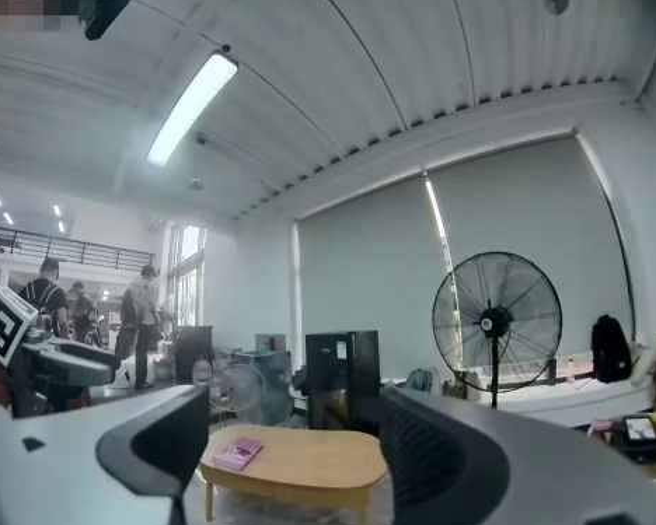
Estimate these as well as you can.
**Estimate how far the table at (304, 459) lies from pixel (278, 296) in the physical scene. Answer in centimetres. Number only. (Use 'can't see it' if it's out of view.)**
206

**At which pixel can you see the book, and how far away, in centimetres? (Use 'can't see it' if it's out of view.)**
(237, 454), 73 centimetres

